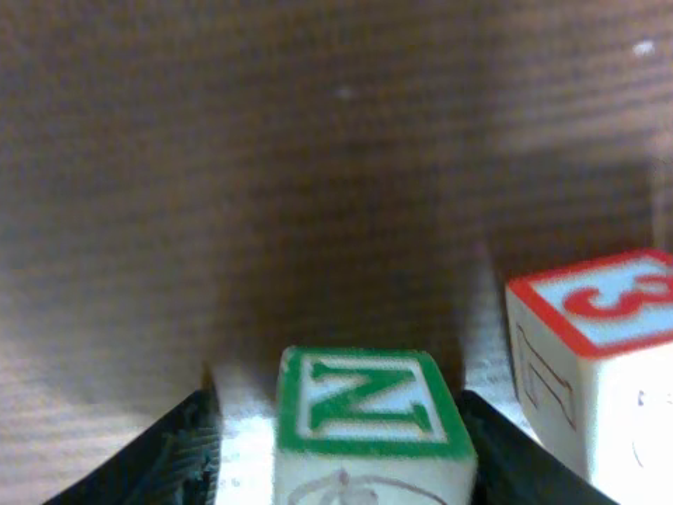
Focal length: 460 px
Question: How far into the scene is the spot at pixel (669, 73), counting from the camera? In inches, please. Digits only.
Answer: 3.1

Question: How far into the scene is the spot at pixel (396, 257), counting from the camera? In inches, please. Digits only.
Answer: 3.4

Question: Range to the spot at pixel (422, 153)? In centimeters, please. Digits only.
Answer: 8.1

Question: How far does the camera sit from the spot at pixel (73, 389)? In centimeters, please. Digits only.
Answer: 9.4

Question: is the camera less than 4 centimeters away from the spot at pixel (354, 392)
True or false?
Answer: false

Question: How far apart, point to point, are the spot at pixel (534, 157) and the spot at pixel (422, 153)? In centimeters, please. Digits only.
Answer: 2.1

